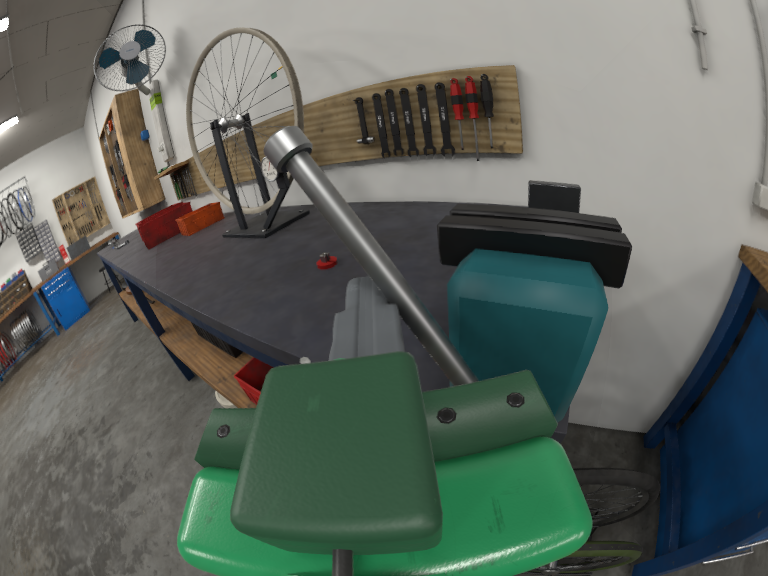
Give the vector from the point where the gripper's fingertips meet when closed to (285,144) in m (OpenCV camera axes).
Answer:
(-0.034, -0.065, -0.051)

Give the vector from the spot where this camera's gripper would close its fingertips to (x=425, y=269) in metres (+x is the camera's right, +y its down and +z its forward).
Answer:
(0.074, -0.035, 0.309)

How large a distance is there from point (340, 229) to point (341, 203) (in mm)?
11

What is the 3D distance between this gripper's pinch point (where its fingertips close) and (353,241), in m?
0.046

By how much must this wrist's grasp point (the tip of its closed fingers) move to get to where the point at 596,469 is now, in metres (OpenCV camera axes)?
(0.434, 0.359, 0.234)

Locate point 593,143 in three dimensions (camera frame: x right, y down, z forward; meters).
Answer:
(0.491, -0.339, 0.498)

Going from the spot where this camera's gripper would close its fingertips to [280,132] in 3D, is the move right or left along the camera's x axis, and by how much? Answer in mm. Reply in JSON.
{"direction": "left", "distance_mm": 37}

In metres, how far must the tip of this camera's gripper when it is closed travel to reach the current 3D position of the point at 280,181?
0.630

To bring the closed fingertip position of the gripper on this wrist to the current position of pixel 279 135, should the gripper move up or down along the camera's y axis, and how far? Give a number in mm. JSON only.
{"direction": "up", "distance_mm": 70}

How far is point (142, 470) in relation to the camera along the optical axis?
94.8cm

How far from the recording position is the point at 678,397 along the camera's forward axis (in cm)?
59.6

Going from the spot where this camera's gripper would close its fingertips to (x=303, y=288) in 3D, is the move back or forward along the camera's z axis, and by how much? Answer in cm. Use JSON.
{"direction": "forward", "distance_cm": 32.1}

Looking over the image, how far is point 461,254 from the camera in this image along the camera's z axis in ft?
0.577

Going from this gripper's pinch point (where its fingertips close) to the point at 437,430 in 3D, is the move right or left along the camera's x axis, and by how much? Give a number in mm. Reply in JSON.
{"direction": "right", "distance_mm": 20}

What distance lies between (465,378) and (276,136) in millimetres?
141

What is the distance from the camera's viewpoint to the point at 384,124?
0.707 metres

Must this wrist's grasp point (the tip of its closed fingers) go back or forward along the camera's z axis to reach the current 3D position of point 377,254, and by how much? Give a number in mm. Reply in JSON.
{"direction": "back", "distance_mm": 36}

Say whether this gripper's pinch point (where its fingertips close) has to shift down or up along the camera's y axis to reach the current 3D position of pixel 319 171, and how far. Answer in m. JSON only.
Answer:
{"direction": "up", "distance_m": 0.056}

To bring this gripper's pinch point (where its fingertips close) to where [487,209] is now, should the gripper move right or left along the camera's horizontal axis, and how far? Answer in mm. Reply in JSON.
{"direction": "right", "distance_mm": 77}
